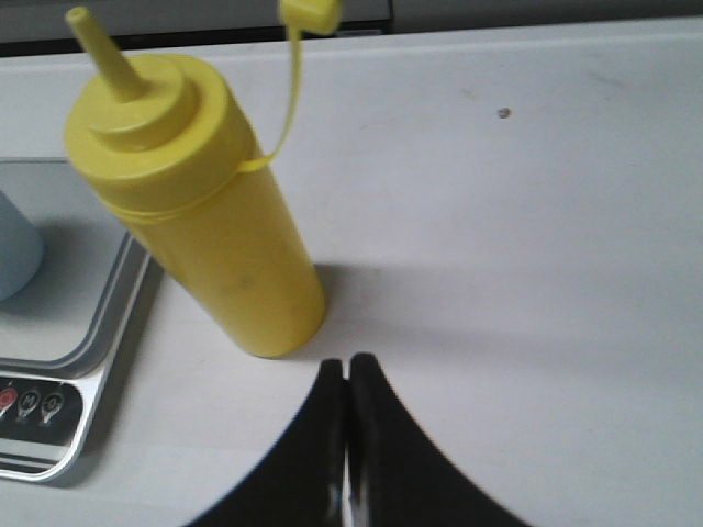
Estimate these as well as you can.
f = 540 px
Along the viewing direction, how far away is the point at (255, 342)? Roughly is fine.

About 284mm.

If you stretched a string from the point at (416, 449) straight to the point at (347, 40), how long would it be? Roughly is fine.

Somewhere around 420mm.

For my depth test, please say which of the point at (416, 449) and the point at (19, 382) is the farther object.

The point at (19, 382), I'd say.

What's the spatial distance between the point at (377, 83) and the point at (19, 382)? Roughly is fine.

Approximately 307mm.

